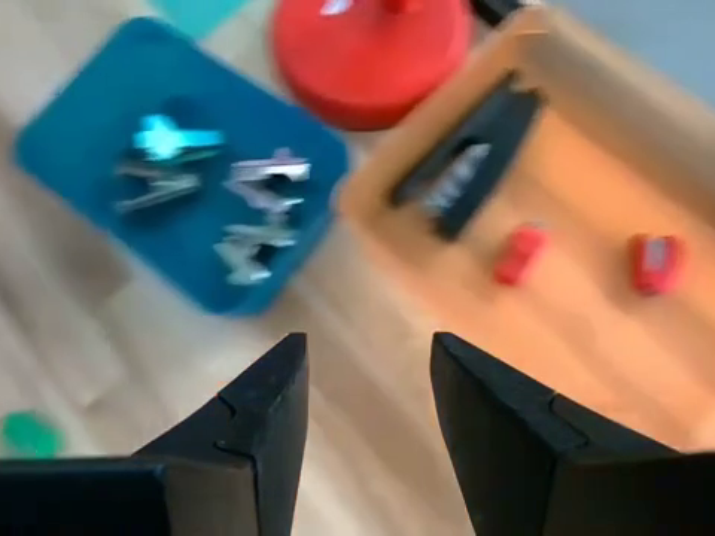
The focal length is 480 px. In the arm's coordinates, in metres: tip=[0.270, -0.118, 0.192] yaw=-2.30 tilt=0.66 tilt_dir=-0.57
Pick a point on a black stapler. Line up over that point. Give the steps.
Black stapler: pixel (464, 155)
Spot straight below the gripper: (386, 390)
Error right in the image ≈ 0.053 m
Error up in the image ≈ 0.145 m
Image right, in the arm's axes = (cos(yaw), sin(yaw)) = (cos(-2.30), sin(-2.30)) = (-0.666, -0.746)
Image up, in the arm's axes = (-sin(yaw), cos(yaw)) = (0.746, -0.666)
Move = error right · image right + error up · image up = 0.053 · (-0.666, -0.746) + 0.145 · (0.746, -0.666) = (0.073, -0.136) m
Target = tip + move = (0.270, -0.118) + (0.073, -0.136) = (0.343, -0.254) m
Length of the move = √(0.073² + (-0.136)²) = 0.154 m
Lined up to begin with (within 0.02 m)? 0.154 ≥ 0.02, so no
